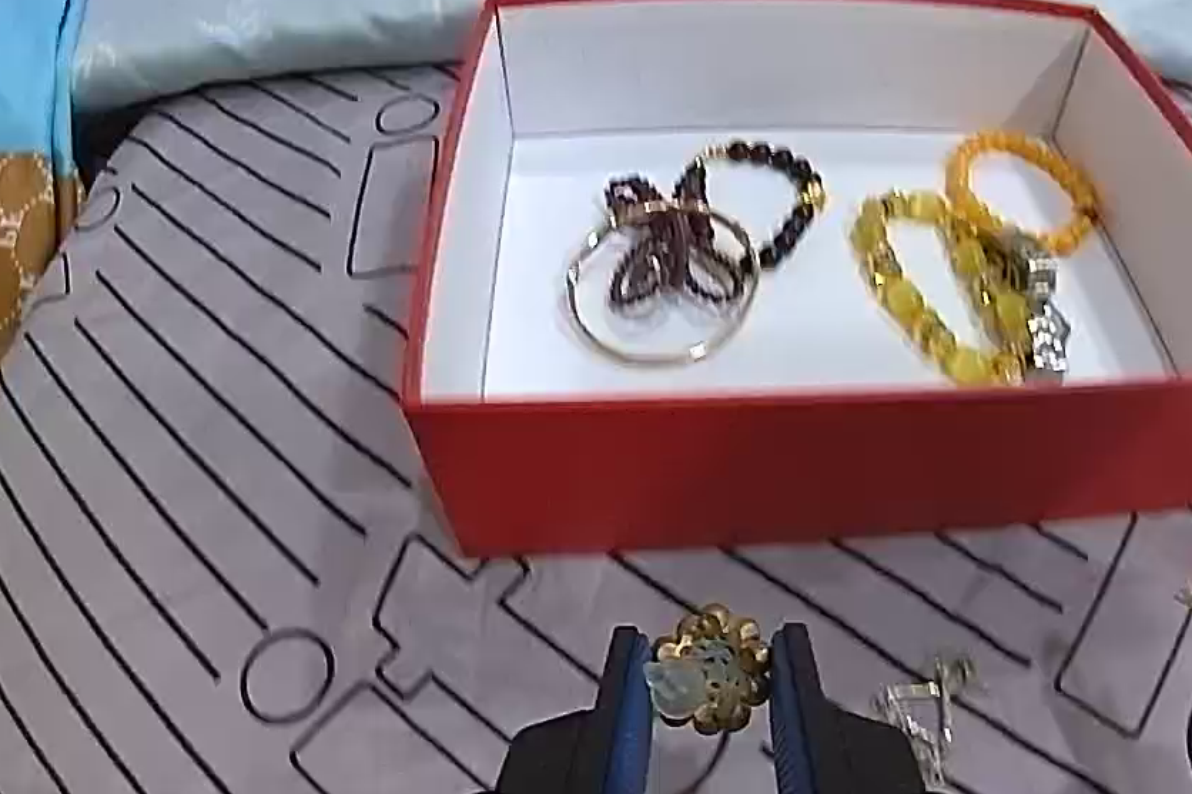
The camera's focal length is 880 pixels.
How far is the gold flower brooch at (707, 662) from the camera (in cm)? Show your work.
Actual size ≈ 1.9 cm
Endpoints: (707, 606), (707, 734)
Apparent size = 734 - 606 = 128 px
Distance = focal length × actual size / apparent size = 880 × 1.9 / 128 = 13.1 cm
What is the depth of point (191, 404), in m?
0.242
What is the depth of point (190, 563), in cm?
21.1
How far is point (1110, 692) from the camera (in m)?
0.202
